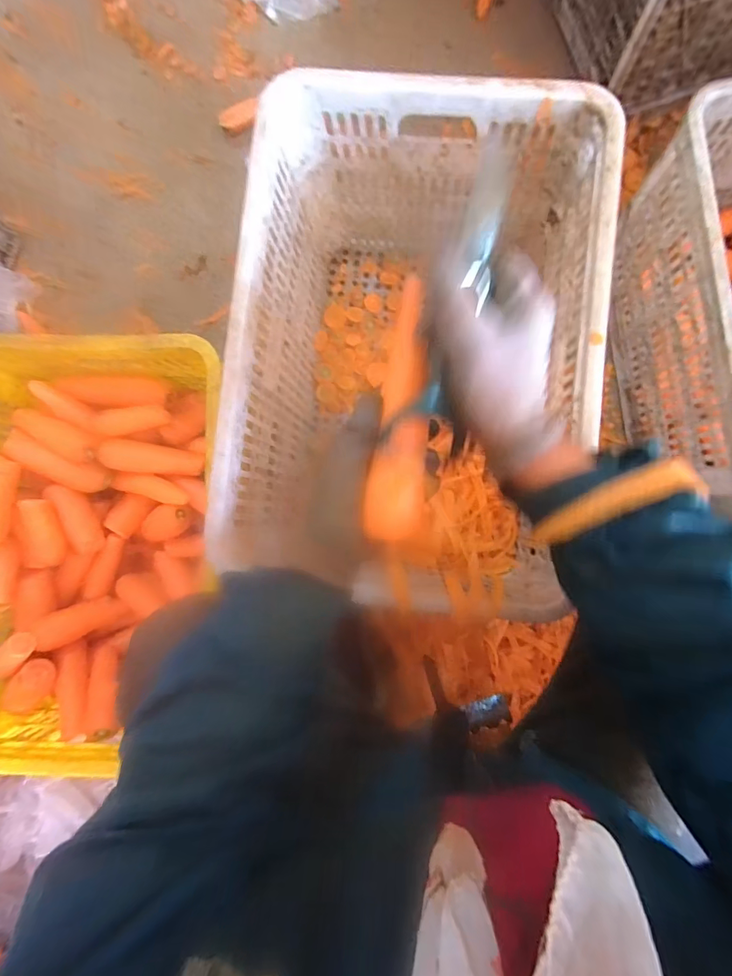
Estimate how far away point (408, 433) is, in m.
0.263
